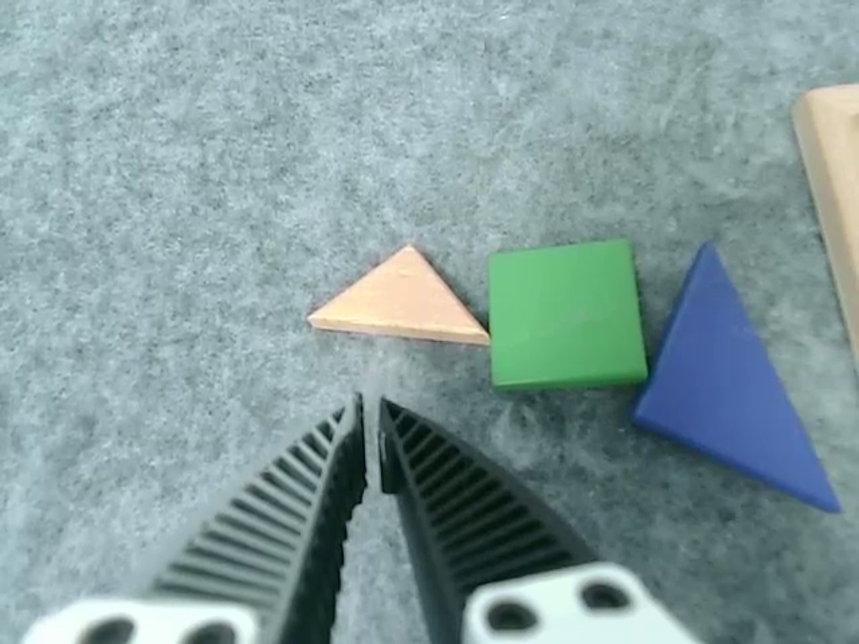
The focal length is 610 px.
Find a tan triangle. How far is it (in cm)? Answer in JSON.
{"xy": [399, 299], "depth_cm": 16.6}
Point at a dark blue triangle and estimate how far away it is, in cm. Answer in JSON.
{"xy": [726, 383], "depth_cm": 14.6}
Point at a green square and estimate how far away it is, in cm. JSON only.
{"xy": [565, 315], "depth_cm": 15.1}
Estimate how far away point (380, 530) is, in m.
0.161
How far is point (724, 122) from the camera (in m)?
0.173
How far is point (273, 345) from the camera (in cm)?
17.7
